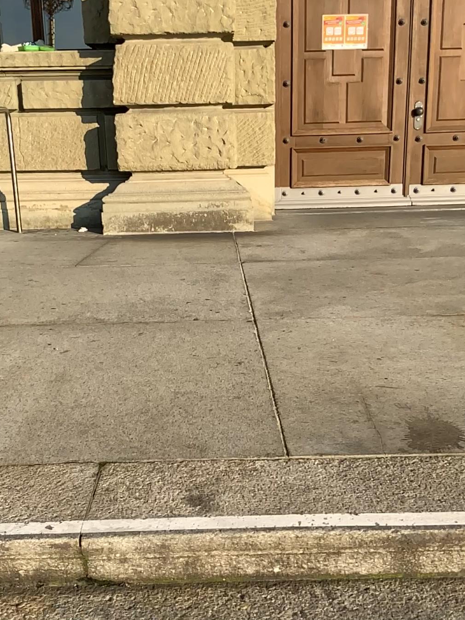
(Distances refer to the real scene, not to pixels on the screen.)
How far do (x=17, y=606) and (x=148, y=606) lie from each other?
0.27m

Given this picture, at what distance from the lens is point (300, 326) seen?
9.92 ft

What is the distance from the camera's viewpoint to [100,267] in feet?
14.2

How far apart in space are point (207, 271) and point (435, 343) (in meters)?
1.70

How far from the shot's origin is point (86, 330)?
3025mm

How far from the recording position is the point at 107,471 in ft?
5.86

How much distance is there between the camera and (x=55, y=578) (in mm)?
1580

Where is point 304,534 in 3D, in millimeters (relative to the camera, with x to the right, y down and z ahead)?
(150, 470, 1540)

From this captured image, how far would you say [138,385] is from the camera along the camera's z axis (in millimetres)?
2375

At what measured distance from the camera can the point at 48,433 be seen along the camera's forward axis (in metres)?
2.01

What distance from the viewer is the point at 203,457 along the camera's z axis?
186cm

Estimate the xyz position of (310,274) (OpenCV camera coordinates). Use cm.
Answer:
(43, -19, 401)

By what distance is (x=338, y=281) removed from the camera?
382cm

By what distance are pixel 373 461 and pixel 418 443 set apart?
0.17 m

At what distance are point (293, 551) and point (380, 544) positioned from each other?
19cm

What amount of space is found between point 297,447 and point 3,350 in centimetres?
136

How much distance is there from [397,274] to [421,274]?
0.41ft

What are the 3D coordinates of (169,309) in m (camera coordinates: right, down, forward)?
(-0.29, 0.00, 3.33)
